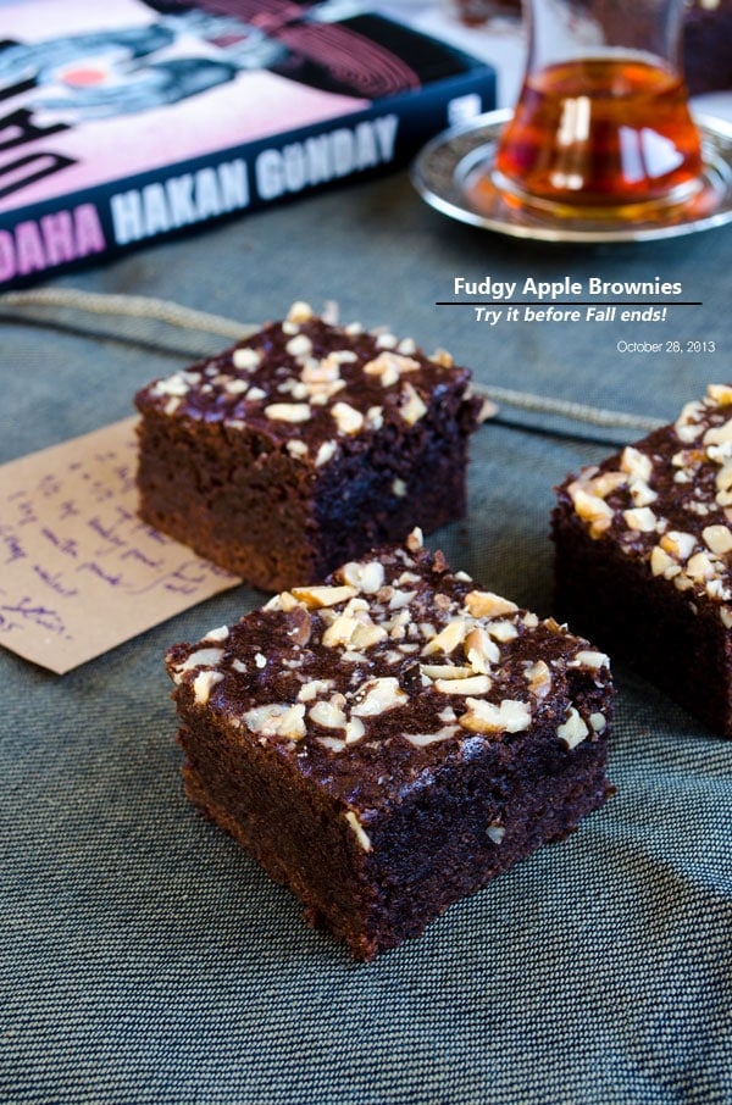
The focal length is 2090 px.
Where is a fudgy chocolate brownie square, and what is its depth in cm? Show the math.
Position in the image: (393, 740)
Opposite edges: (184, 748), (605, 729)
Span in the image = √((605 − 184)² + (748 − 729)²) = 421 px
Physical span ≈ 7.1 cm
Distance from the camera = focal length × physical span ÷ span in the image = 2090 × 7.1 ÷ 421 = 35.2 cm
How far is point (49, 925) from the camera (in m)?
0.36
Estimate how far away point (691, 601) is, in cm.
37.7
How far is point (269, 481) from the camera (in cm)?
42.3
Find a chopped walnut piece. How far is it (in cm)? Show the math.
Position in the image: (495, 716)
Opposite edges: (459, 717), (530, 716)
Span in the image = √((530 − 459)² + (717 − 716)²) = 71 px
Physical span ≈ 1.2 cm
Distance from the camera = focal length × physical span ÷ span in the image = 2090 × 1.2 ÷ 71 = 35.3 cm
